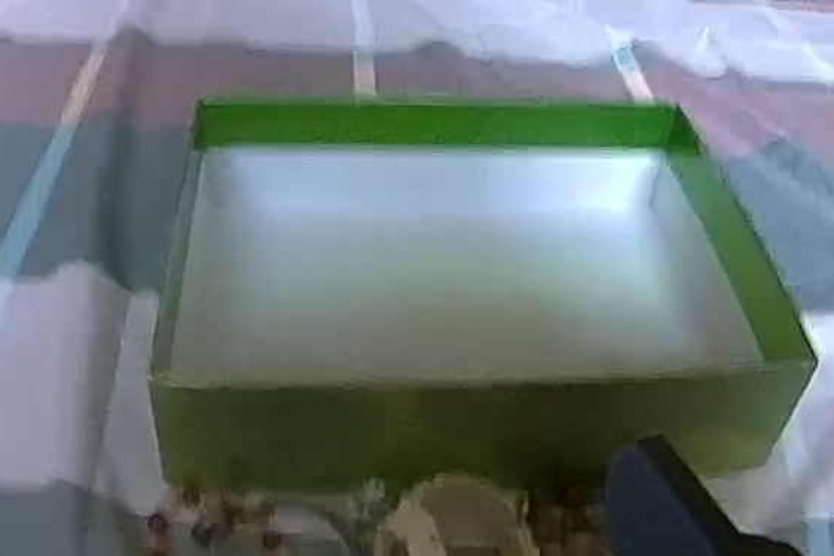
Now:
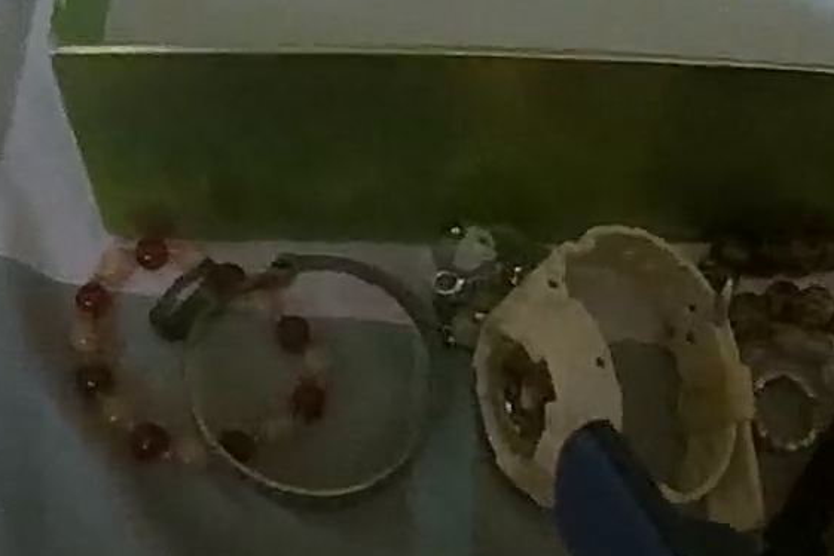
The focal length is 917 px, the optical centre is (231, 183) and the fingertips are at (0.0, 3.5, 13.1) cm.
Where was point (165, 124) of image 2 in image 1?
[205, 426]
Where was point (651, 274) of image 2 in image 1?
[486, 508]
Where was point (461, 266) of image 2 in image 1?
[366, 502]
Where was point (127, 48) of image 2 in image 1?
[187, 385]
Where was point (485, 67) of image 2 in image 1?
[398, 392]
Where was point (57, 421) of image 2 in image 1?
out of view
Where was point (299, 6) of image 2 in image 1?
[284, 361]
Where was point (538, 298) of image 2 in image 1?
[404, 511]
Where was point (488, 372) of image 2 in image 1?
out of view
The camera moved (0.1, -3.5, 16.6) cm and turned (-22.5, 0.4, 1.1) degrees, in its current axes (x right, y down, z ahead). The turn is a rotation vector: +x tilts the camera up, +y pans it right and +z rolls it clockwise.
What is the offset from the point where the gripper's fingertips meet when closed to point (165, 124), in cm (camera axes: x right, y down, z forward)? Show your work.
Match in image 1: (205, 426)
Lens distortion: too large to triangulate
Estimated depth ≈ 18.2 cm
Right of the camera = (x − centre x) × depth ÷ focal length = (165 − 231) × 18.2 ÷ 917 = -1.3 cm
Down from the camera = (y − centre y) × depth ÷ focal length = (124 − 183) × 18.2 ÷ 917 = -1.2 cm
Offset = (right, down, depth) − fingertips = (-1.3, -1.2, 18.2) − (0.0, 3.5, 13.1) = (-1.3, -4.7, 5.1) cm
Between the fingers? no
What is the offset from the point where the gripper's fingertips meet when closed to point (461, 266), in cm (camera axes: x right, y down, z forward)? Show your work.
Match in image 1: (366, 502)
Lens distortion: too large to triangulate
Estimated depth ≈ 20.8 cm
Right of the camera ≈ 5.4 cm
Down from the camera ≈ 1.9 cm
Offset = (right, down, depth) − fingertips = (5.4, 1.9, 20.8) − (0.0, 3.5, 13.1) = (5.4, -1.6, 7.7) cm
Between the fingers? no
